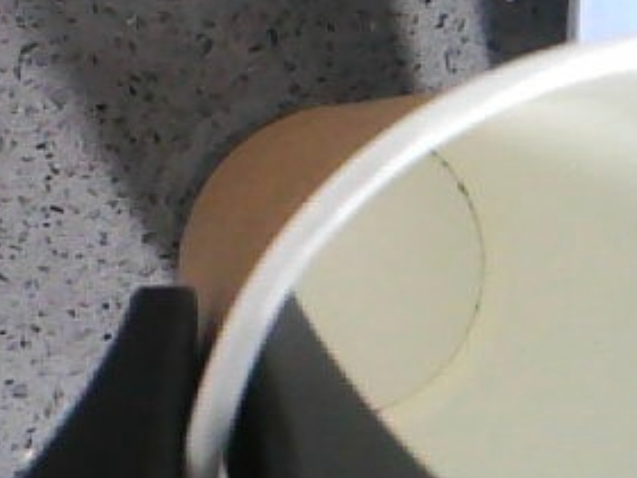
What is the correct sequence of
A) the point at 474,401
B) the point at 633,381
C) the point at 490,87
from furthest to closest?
the point at 474,401 > the point at 633,381 > the point at 490,87

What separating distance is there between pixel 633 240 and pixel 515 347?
4.0 centimetres

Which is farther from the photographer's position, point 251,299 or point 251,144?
point 251,144

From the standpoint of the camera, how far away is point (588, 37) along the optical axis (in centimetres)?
20.9

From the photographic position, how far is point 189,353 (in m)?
0.100

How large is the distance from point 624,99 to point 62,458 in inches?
2.89

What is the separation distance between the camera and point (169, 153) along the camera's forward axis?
0.726 ft

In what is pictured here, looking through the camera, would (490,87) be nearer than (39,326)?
Yes

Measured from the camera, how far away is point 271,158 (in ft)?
0.590

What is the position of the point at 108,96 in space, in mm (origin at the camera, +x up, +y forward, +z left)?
(28, 217, 41)

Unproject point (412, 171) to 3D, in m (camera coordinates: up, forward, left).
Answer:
(0.013, 0.212, -0.018)

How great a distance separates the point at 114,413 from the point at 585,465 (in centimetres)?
9.0

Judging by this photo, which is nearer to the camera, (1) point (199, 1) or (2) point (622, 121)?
(2) point (622, 121)

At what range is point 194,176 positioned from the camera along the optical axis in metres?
0.223

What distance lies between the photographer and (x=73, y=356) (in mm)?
224

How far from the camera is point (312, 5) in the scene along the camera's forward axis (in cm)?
22.3

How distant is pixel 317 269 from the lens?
0.681ft

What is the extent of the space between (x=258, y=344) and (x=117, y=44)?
5.07 inches

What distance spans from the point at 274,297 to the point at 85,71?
5.21 inches

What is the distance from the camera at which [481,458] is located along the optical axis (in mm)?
182

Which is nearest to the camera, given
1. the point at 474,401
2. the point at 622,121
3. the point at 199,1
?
the point at 622,121

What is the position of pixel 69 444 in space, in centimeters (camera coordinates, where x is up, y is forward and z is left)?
(-1.5, 8.6, 1.9)

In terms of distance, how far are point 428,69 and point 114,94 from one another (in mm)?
65
